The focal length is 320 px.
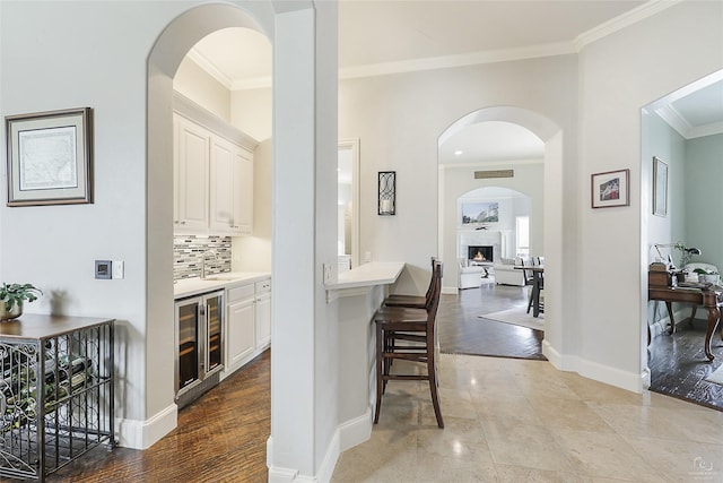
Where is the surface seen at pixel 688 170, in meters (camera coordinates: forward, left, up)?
(4.86, -5.01, 1.09)

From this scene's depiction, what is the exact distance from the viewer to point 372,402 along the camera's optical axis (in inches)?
90.8

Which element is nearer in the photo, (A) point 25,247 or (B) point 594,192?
(A) point 25,247

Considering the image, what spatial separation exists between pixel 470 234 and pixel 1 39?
41.0 feet

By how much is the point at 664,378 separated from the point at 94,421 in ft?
15.2

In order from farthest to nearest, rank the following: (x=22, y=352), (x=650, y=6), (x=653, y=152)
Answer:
(x=653, y=152)
(x=650, y=6)
(x=22, y=352)

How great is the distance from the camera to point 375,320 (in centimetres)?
213

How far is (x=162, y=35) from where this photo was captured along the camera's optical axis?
1.99 metres

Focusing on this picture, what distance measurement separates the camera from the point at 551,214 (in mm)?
3402

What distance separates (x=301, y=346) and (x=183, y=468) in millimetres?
1062

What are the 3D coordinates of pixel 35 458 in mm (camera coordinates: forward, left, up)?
(1806, 1854, -1234)

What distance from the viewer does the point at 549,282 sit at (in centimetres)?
341

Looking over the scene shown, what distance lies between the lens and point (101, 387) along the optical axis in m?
2.00

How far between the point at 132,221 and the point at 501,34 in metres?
3.44

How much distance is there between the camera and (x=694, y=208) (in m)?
4.77

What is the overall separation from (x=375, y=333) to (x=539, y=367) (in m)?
2.03

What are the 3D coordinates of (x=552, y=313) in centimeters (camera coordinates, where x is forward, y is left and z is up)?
(336, -203, -77)

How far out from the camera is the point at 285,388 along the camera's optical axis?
1557 mm

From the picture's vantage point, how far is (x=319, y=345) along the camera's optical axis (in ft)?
5.21

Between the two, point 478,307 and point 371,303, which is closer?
point 371,303

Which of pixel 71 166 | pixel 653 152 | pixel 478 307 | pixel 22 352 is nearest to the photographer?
pixel 22 352

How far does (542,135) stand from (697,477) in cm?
306

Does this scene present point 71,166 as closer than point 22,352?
No
